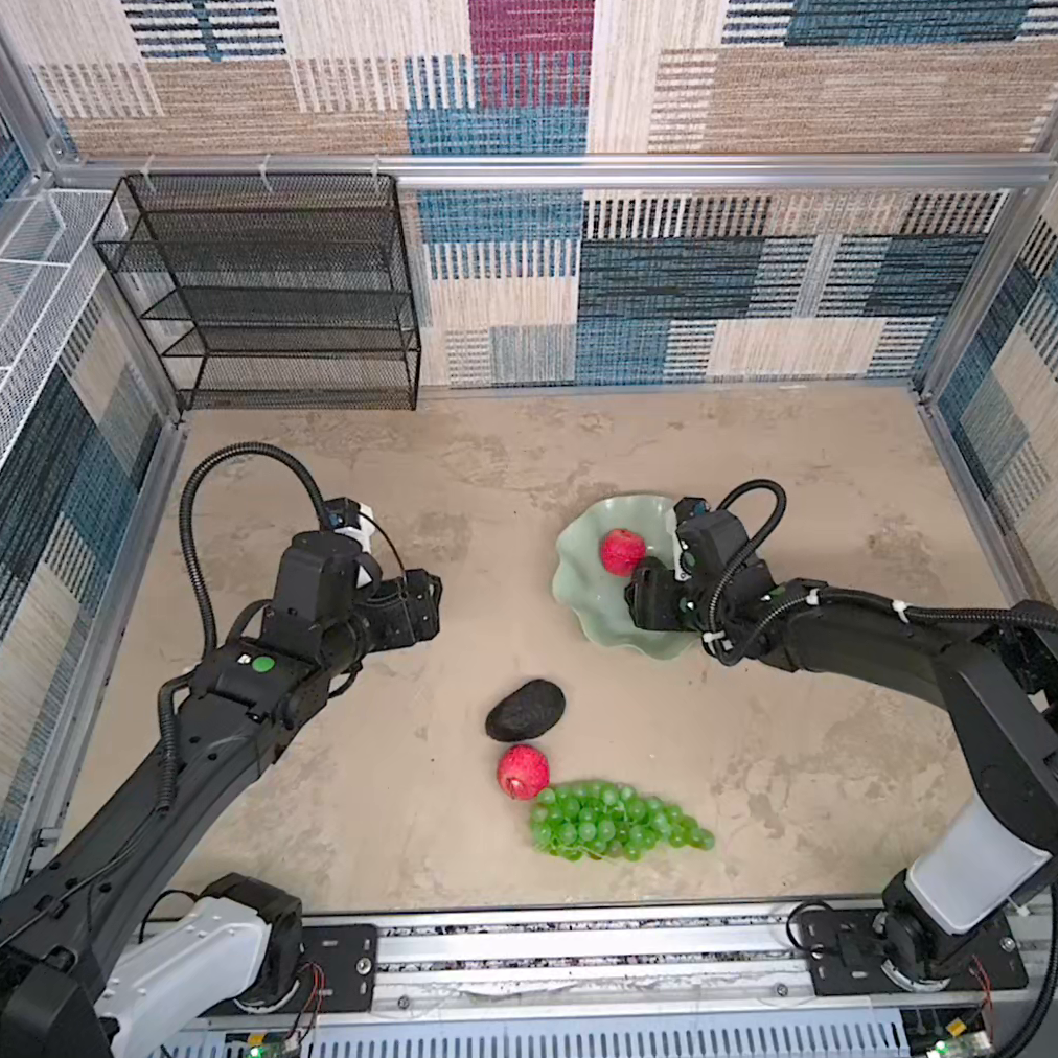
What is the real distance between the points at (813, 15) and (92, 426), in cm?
100.5
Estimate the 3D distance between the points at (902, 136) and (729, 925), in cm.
91.1
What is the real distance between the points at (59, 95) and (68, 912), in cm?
86.2
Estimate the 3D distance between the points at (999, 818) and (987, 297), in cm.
84.5
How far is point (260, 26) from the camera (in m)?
0.845
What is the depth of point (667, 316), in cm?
117.9
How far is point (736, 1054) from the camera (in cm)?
70.9
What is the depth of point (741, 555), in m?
0.751
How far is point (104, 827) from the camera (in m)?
0.466
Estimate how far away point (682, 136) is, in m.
0.962
